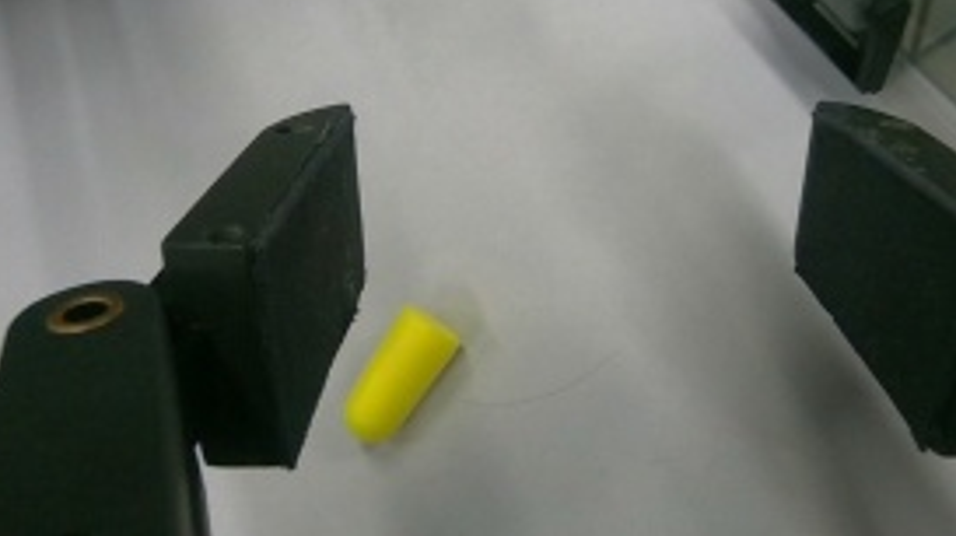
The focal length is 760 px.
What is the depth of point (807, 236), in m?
0.099
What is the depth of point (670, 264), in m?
0.135
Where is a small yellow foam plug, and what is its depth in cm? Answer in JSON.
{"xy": [418, 348], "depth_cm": 13.2}
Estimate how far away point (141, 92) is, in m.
0.196
